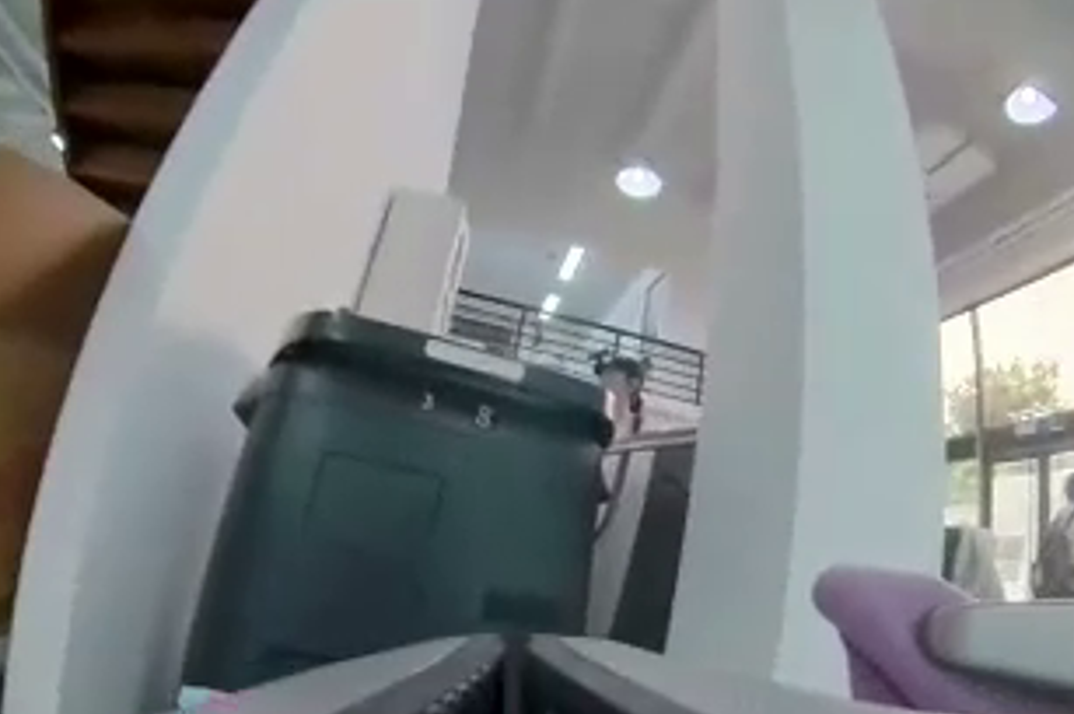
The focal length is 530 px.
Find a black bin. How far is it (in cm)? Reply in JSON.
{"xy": [414, 491], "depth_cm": 65.9}
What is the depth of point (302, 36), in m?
0.82
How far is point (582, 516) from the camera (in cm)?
74.9
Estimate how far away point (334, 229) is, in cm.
132.9
